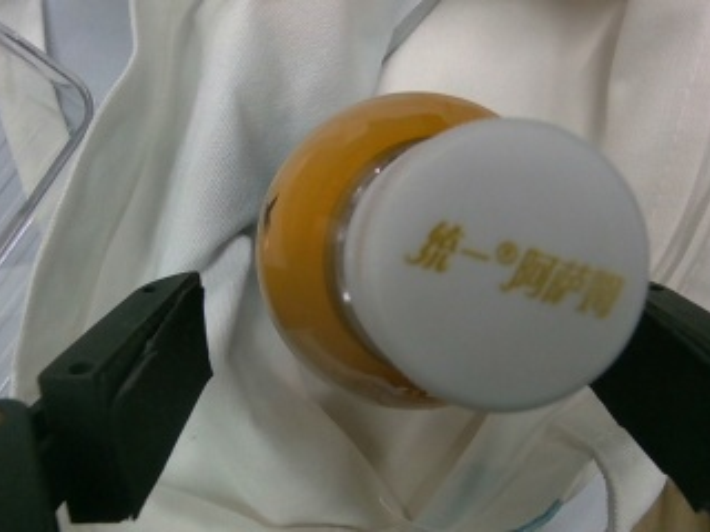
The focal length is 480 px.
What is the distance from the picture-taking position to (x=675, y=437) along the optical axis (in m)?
0.075

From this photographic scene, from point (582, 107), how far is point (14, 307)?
10.34 inches

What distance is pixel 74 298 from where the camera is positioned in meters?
0.138

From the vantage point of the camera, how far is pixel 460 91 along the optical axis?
218mm

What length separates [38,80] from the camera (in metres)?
0.194

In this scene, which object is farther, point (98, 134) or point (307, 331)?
point (98, 134)

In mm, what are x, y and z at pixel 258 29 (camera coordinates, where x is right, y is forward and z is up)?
(-28, 138, 68)

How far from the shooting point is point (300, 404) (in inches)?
6.99

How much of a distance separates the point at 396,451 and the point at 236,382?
10.5 cm

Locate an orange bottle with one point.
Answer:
[322, 275]

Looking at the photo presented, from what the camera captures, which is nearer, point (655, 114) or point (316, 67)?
point (316, 67)

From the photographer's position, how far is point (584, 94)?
0.223 meters

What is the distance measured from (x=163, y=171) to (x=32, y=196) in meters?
0.072

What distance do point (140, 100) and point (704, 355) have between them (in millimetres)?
141

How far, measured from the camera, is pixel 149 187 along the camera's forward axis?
0.546 feet

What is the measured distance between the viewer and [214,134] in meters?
0.135

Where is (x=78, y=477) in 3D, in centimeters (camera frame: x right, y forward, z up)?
(-3.7, 6.4, -2.8)
